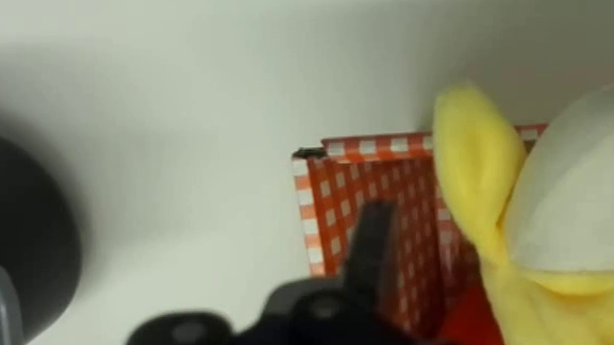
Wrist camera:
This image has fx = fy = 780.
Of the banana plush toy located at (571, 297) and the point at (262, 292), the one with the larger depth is the point at (262, 292).
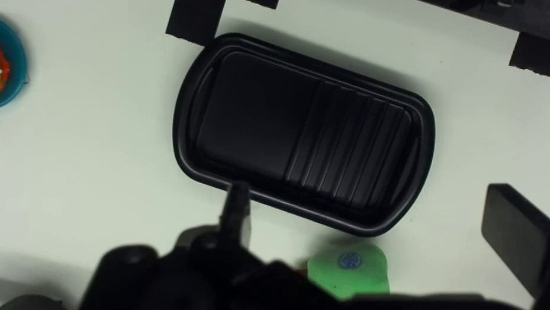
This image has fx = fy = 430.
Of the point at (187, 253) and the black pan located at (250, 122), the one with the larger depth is the black pan located at (250, 122).
